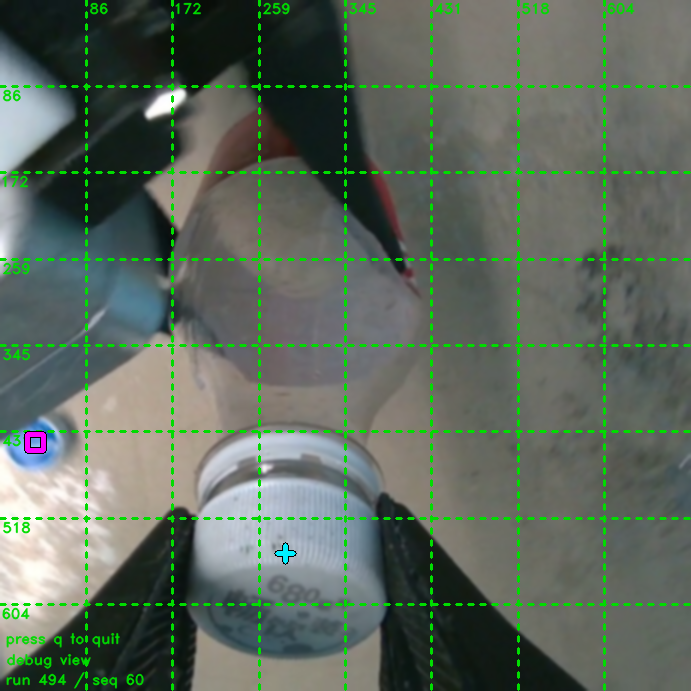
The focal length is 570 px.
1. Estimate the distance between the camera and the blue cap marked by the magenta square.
Depth: 11.2 in.
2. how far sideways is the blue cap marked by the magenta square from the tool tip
Roughly 5.0 in to the left for the blue cap marked by the magenta square.
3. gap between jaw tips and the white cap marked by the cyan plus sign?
About 0.7 in straight-line.
